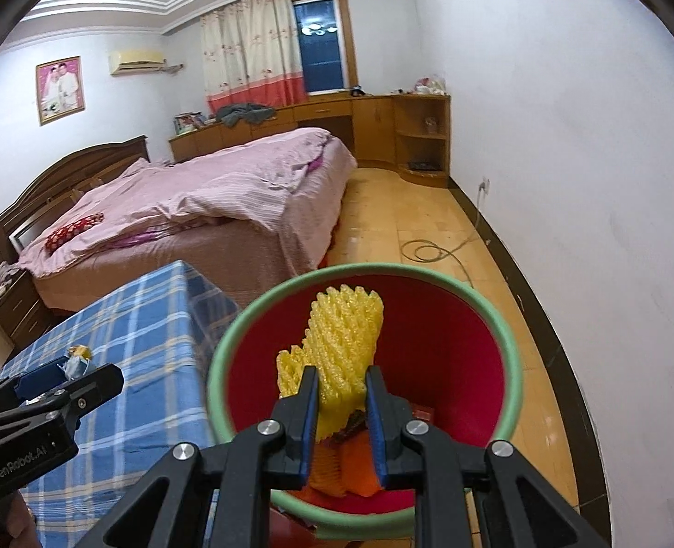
How much distance separates the camera from the red bin located at x=217, y=374? (Unit: cm) A rough figure will do. Number only.
20

Please tell me whether pixel x=285, y=324 or pixel x=399, y=375 is farther from the camera.
pixel x=399, y=375

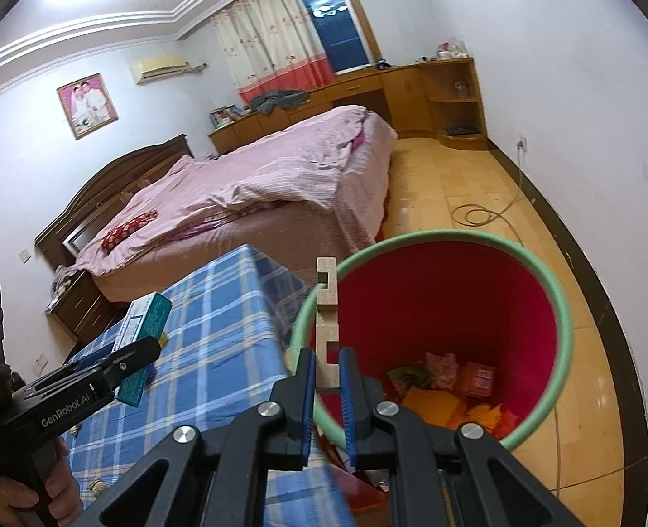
How much distance separates the camera from the red bin located at x=442, y=315? (Unit: cm) A rough figure will do. Number only.
35

Please tell me whether the notched wooden strip located at x=326, y=324 or pixel x=205, y=444 is farther from the camera.
notched wooden strip located at x=326, y=324

